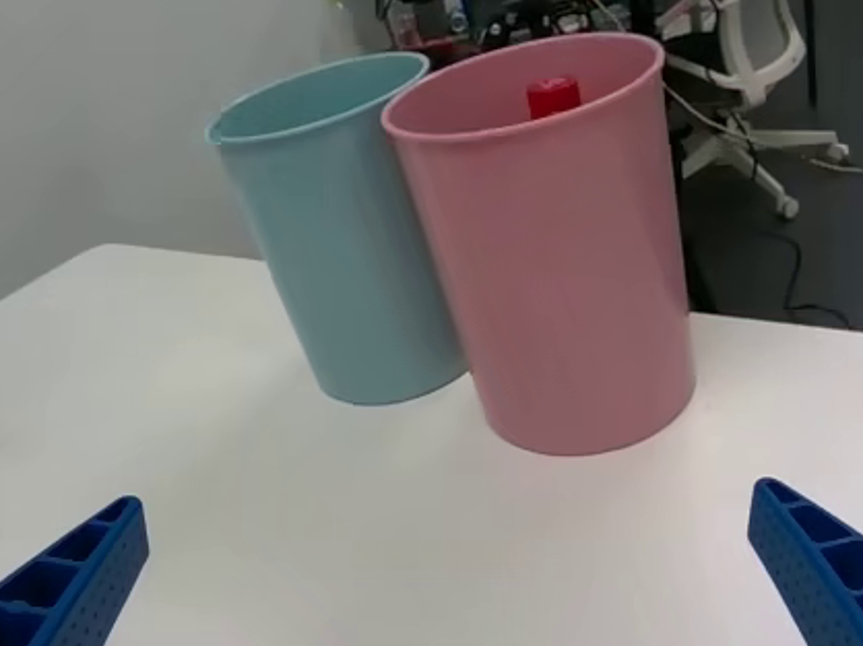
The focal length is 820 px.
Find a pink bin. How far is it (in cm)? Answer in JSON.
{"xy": [564, 279], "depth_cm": 44.4}
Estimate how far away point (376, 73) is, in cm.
62.8
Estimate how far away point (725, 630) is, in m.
0.380
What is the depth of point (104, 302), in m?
0.921
